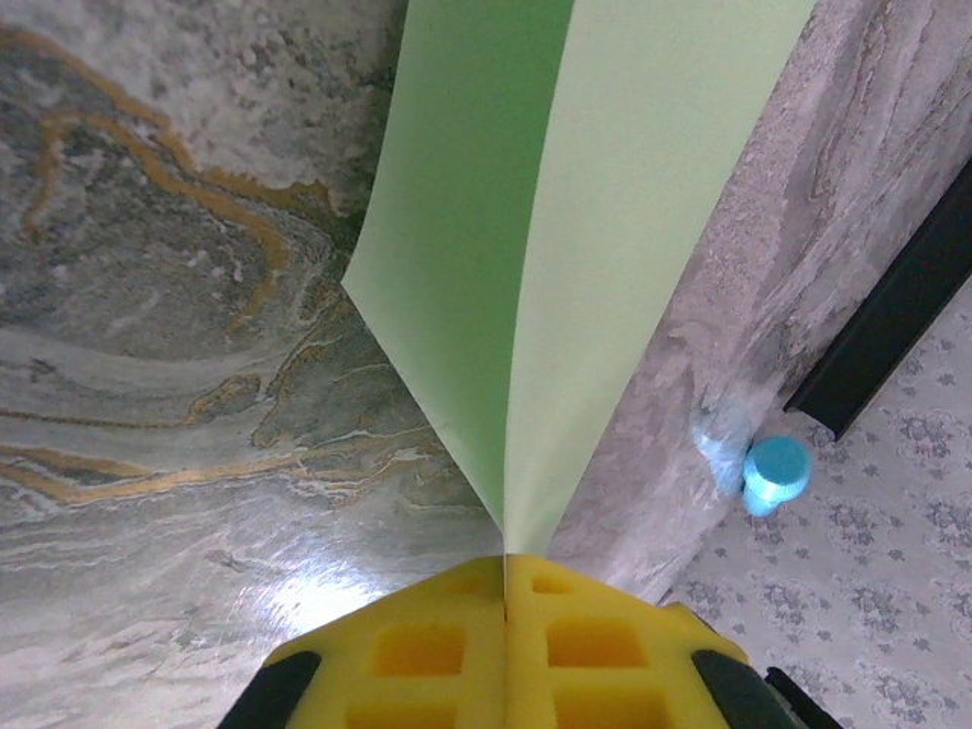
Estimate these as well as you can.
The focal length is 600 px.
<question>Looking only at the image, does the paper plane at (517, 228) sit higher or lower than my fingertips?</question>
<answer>higher</answer>
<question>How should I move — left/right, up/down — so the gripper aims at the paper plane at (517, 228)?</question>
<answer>0.1 cm to the right; 5.7 cm up</answer>
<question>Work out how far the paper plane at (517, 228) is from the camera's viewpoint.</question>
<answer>6.5 cm</answer>
